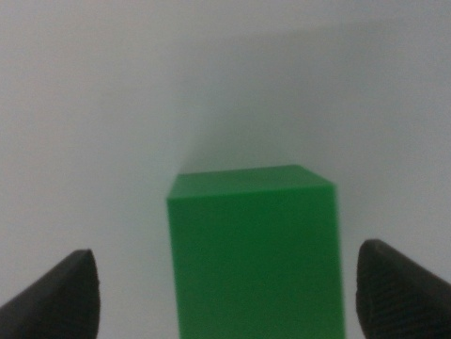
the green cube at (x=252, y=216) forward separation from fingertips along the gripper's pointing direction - 2 centimeters
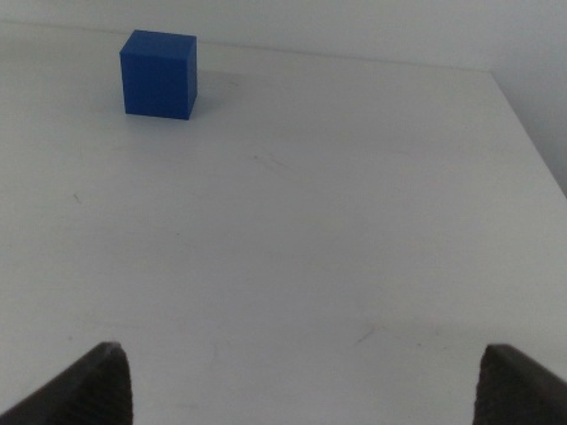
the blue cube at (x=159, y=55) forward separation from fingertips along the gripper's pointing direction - 36 centimeters
